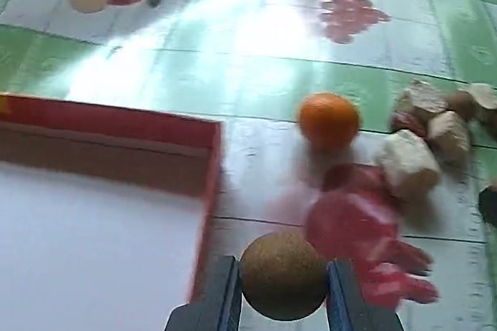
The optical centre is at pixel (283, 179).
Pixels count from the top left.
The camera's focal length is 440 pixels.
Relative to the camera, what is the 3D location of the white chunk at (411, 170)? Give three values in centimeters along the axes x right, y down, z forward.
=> (6.3, 0.1, 20.7)
